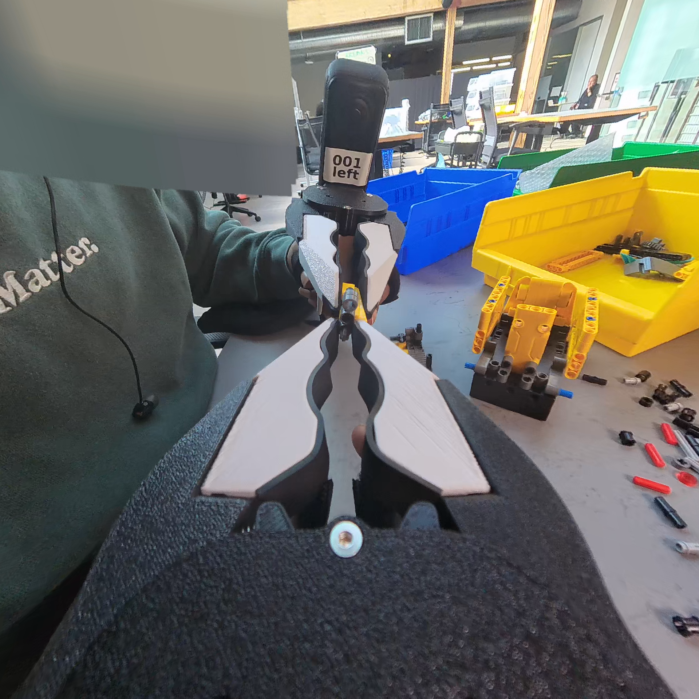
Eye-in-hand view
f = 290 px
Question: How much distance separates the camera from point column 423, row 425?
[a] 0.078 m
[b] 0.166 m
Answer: a

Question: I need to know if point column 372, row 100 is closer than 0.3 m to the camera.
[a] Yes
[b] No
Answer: a

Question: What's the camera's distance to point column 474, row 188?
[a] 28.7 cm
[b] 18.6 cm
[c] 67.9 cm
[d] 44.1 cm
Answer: d

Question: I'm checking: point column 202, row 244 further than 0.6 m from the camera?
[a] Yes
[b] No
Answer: b

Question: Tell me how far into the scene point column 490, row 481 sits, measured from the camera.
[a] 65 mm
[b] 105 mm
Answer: a

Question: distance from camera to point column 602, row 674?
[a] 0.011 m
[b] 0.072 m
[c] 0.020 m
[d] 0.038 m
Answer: d

